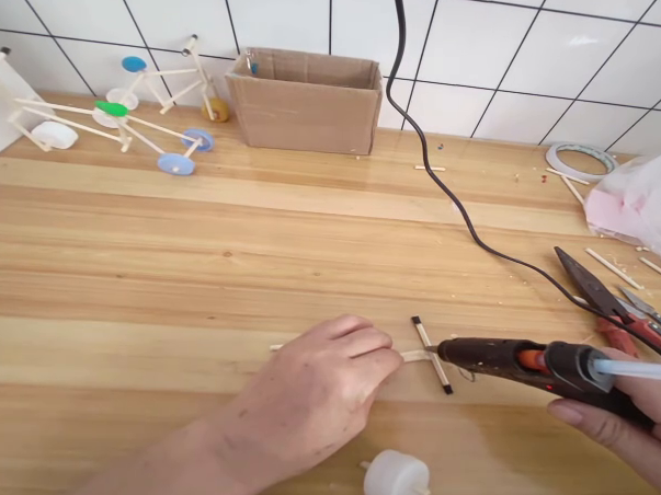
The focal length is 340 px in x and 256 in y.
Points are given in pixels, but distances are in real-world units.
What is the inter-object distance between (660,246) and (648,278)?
0.140ft

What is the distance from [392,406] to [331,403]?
85 mm

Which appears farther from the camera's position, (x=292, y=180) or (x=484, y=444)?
(x=292, y=180)

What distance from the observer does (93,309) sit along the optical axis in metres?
0.285

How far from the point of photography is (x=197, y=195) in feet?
1.196

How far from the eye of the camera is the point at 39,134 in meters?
0.378

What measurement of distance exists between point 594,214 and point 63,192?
537mm

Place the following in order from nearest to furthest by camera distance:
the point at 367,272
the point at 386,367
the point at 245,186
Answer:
the point at 386,367 → the point at 367,272 → the point at 245,186

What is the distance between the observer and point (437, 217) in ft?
1.135

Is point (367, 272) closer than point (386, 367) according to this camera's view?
No

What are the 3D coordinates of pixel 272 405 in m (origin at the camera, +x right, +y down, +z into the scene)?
(-0.028, 0.106, 0.183)

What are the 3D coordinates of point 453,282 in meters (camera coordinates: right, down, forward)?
(0.112, 0.041, 0.296)

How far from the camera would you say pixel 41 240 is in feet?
1.060

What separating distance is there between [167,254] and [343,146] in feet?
0.790

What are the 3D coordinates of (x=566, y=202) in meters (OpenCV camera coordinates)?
(0.278, -0.071, 0.368)

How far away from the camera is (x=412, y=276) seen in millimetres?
300

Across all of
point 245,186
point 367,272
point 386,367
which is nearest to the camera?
point 386,367

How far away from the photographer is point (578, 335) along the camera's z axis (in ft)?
0.866

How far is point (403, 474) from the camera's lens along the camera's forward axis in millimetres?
182

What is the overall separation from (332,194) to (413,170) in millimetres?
111

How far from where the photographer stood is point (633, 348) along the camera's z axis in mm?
241

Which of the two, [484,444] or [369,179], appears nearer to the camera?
[484,444]

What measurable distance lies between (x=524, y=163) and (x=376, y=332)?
366mm
